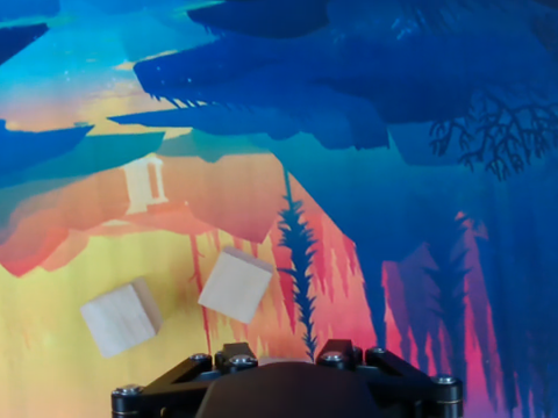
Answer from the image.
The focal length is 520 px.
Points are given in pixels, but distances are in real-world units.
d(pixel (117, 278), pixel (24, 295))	5.3cm
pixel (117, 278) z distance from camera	30.2cm
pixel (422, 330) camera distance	30.7cm
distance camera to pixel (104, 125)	29.8cm
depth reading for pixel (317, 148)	30.0cm
